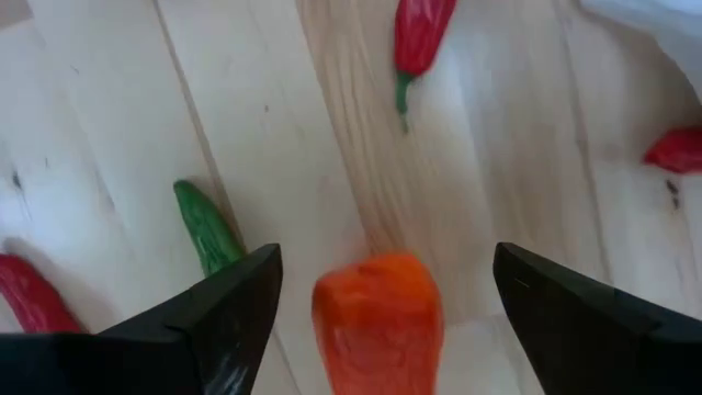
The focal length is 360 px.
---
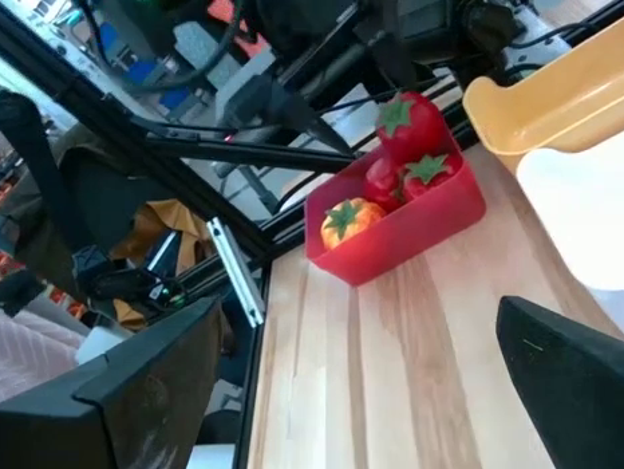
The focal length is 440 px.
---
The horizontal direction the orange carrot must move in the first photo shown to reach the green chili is left.
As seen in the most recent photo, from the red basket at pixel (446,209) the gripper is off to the left.
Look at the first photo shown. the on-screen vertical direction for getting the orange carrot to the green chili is up
